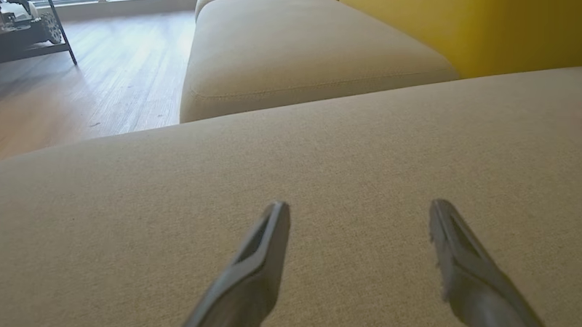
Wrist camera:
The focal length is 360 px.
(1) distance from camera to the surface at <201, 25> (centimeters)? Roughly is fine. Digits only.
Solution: 116
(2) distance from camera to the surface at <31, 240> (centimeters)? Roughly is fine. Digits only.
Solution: 30
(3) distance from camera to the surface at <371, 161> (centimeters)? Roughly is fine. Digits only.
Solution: 32
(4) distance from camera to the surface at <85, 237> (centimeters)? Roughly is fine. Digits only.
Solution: 29
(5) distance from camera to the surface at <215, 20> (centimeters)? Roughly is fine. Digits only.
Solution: 113
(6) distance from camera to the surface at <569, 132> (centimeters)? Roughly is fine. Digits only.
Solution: 32
